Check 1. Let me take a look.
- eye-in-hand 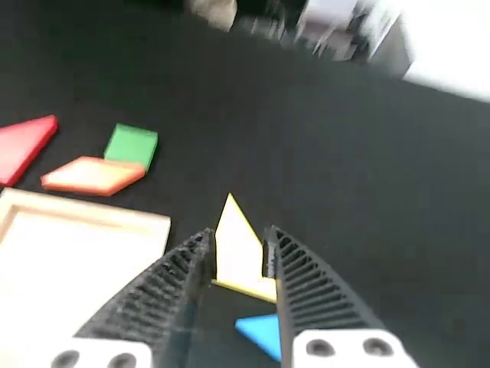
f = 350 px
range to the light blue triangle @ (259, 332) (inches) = 9.3
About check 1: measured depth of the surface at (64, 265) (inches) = 9.4
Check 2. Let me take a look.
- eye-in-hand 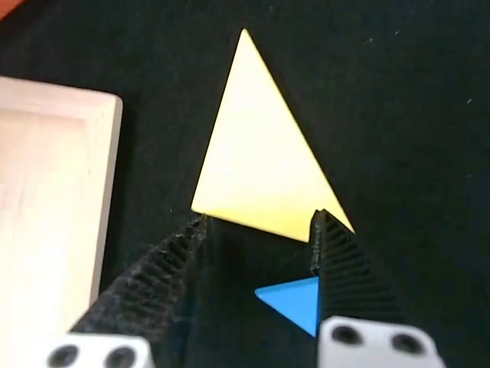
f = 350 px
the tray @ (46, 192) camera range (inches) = 5.2
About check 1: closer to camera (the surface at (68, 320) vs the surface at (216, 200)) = surface at (68, 320)
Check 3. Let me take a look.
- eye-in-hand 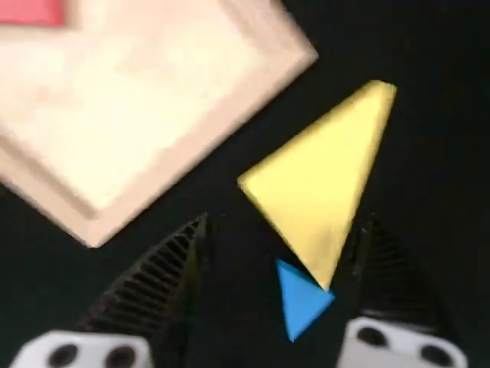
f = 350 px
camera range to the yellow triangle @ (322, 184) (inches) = 6.1
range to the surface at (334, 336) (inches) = 7.6
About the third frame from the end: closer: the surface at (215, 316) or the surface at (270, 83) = surface at (215, 316)
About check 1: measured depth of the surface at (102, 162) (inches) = 11.0
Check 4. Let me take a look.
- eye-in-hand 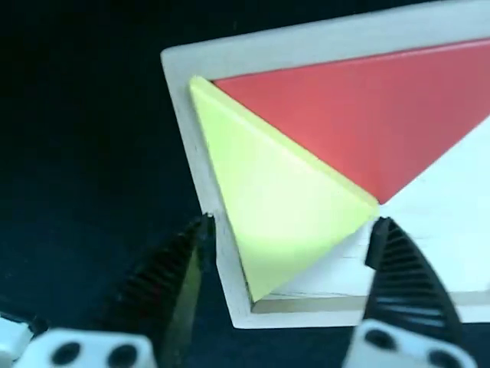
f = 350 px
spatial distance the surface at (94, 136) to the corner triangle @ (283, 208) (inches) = 2.9
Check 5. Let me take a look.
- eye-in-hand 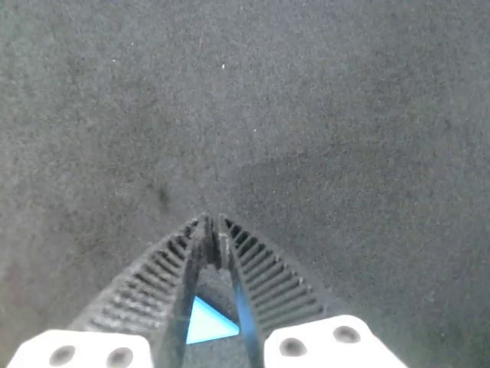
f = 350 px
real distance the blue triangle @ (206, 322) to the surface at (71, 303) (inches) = 2.4
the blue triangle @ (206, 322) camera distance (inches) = 5.8
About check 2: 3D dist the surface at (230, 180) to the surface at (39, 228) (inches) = 2.9
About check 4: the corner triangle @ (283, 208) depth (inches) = 4.9
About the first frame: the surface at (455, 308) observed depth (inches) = 10.5
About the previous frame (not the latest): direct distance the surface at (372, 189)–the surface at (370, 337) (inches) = 2.3
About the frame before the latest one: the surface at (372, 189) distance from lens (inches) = 4.9
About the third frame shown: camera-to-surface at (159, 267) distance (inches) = 4.0
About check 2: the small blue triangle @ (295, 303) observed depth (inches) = 5.3
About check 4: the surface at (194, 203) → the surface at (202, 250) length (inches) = 1.1
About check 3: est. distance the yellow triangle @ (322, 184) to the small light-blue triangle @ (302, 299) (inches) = 2.4
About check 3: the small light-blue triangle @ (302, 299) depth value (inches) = 6.8
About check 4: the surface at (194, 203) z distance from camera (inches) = 5.5
